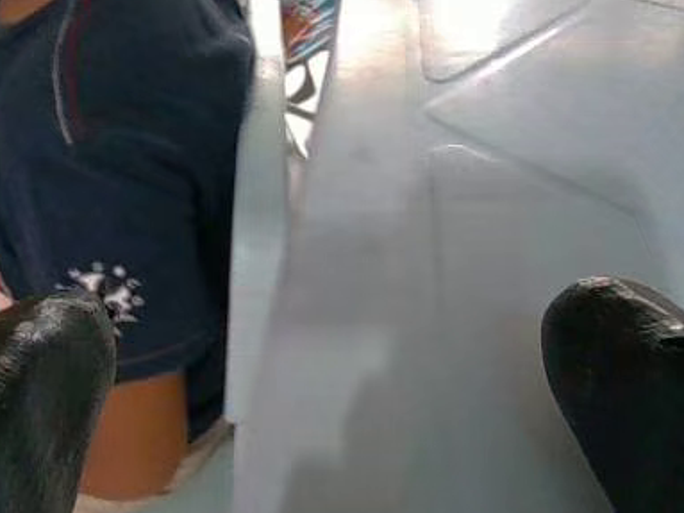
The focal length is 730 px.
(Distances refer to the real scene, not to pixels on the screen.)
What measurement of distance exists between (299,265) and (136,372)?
0.268m

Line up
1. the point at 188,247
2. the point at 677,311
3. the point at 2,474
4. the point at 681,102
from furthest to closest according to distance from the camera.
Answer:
the point at 188,247, the point at 681,102, the point at 677,311, the point at 2,474

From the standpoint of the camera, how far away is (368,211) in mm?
163

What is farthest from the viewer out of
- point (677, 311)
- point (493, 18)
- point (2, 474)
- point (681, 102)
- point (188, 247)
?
point (188, 247)

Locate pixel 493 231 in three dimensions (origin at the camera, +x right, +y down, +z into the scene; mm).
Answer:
(31, -5, 153)

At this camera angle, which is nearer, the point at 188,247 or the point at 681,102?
the point at 681,102

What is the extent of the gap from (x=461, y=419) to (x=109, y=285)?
0.944 feet

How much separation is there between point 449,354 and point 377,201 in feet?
0.171

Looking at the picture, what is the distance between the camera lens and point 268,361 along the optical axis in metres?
0.127

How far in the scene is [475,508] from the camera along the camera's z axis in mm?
101

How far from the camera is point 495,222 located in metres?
0.155

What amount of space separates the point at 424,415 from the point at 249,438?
0.028m

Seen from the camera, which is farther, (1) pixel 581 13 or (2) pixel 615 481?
(1) pixel 581 13

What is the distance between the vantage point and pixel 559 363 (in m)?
0.099

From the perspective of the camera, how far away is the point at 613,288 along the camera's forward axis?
0.313 ft

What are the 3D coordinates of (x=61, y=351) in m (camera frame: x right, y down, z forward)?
(-0.033, 0.011, 0.082)

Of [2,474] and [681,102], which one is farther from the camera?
[681,102]

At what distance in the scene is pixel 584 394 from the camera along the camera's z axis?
9.4 cm

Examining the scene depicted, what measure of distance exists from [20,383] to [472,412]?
0.070m

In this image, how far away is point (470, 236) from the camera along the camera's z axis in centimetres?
15.2

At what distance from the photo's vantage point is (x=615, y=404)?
87 mm

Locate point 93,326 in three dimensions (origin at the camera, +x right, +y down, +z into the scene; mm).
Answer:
(-34, 9, 96)
